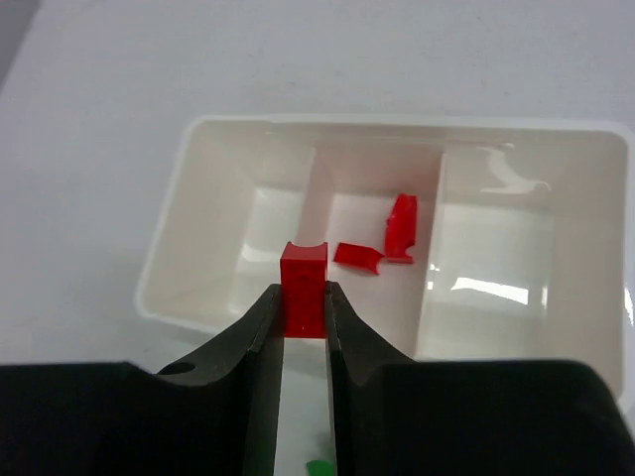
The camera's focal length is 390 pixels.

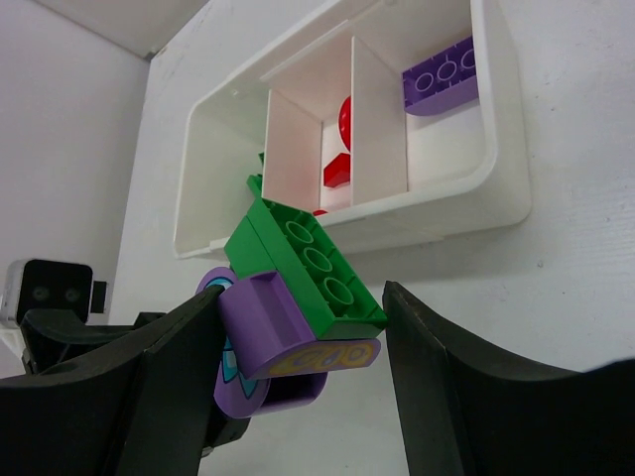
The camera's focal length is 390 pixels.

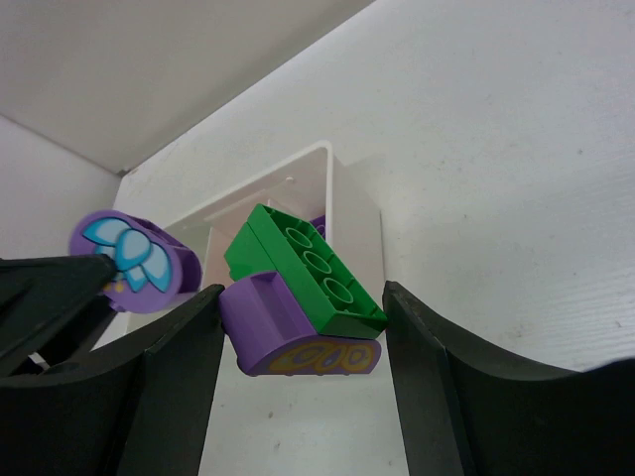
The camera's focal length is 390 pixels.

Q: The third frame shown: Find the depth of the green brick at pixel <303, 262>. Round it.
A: 14 cm
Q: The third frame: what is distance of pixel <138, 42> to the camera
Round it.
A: 59 cm
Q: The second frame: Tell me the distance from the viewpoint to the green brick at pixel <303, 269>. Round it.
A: 13 cm
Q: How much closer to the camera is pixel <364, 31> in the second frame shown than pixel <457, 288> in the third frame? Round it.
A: 4 cm
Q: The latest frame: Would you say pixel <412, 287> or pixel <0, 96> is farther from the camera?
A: pixel <0, 96>
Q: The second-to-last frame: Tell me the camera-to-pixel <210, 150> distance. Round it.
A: 36 cm
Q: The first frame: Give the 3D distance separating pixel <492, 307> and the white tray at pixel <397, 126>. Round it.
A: 14 cm
